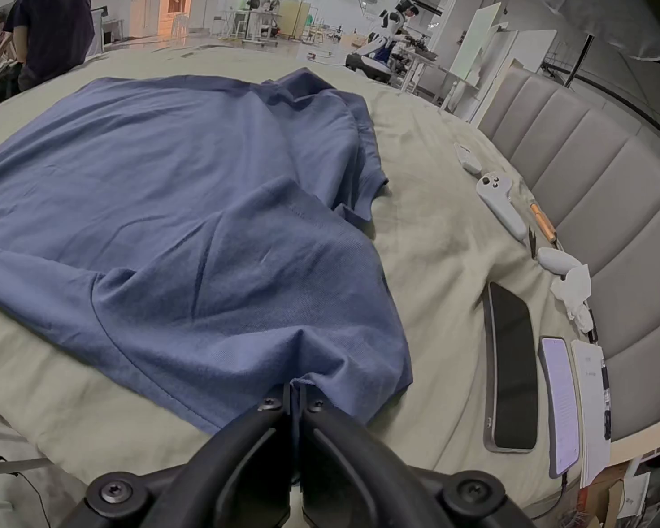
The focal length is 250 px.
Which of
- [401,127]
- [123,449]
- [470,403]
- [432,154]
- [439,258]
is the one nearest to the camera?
[123,449]

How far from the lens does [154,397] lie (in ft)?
0.313

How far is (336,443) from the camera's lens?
6.4 centimetres

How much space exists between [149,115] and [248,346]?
1.113 ft

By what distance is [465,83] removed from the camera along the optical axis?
9.115 ft

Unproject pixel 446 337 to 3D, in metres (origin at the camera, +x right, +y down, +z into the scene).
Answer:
(0.092, 0.055, 0.180)

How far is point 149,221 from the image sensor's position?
15.6 centimetres

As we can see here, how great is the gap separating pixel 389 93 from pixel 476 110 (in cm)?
292.6

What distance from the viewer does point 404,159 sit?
0.351 metres

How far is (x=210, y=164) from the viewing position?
215 millimetres

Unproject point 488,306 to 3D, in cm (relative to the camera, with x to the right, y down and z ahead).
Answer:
(15.3, 3.8, 21.5)

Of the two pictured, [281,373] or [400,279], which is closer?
[281,373]

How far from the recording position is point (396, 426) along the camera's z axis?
0.130 meters

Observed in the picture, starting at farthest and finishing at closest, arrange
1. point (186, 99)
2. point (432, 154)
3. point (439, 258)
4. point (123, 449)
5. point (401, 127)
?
point (401, 127)
point (432, 154)
point (186, 99)
point (439, 258)
point (123, 449)

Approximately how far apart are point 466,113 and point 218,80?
12.149 feet

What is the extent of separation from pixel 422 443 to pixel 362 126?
1.280 feet

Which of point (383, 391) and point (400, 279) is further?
point (400, 279)

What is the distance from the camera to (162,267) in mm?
115

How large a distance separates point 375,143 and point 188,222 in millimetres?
279

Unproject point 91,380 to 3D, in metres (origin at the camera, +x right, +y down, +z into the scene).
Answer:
(-0.130, 0.064, 0.087)

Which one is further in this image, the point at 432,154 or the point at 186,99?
the point at 432,154

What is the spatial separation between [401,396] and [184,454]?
13.0 centimetres

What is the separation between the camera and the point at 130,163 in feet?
0.607
